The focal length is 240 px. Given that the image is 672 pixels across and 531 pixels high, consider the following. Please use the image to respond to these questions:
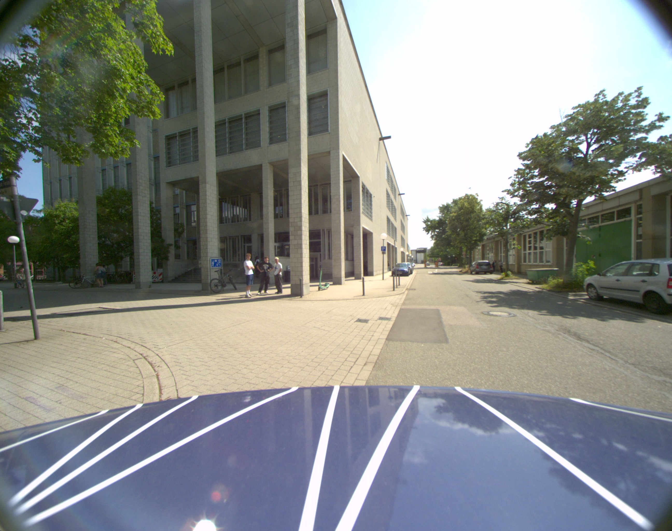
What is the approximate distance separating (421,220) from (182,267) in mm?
56180

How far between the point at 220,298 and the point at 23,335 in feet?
19.6

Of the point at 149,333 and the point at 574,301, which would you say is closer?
the point at 149,333

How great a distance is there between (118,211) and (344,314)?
22674mm

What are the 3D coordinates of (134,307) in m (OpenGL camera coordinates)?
(-7.37, -1.44, -8.57)

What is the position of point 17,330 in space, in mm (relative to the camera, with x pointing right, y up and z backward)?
(-7586, -1468, -5603)

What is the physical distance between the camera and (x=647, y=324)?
596cm

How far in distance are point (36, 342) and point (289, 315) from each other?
5.19 m

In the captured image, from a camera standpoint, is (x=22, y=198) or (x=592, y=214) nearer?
(x=592, y=214)

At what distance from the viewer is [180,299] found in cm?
1073

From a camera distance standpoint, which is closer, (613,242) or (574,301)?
(574,301)

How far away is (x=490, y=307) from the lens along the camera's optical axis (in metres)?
8.26

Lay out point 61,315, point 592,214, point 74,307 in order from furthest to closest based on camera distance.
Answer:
point 592,214
point 74,307
point 61,315

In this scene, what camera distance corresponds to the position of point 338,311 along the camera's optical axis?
8.04 meters

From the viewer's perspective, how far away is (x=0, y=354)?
4.05 meters

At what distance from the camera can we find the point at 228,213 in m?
25.5

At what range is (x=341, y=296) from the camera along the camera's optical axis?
1108 centimetres

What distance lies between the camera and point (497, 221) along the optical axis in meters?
18.5

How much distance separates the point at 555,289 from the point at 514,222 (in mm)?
9477

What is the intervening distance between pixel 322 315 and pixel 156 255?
2001cm

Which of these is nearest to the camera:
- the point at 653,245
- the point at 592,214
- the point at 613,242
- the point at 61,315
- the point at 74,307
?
the point at 61,315

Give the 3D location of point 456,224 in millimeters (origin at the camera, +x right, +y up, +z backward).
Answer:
(16056, 5886, -31835)

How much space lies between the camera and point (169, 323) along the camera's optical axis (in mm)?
6300
